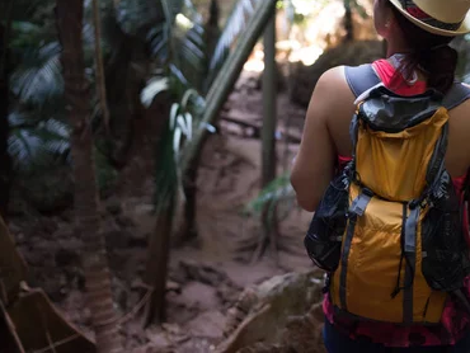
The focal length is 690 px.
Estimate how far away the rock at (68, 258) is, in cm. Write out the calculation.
Edges: (54, 257), (79, 257)
Actual size ≈ 25.5 cm
Size in pixels = 79 - 54 = 25 px
Depth = focal length * actual size / size in pixels = 690 * 25.5 / 25 = 703.8 cm
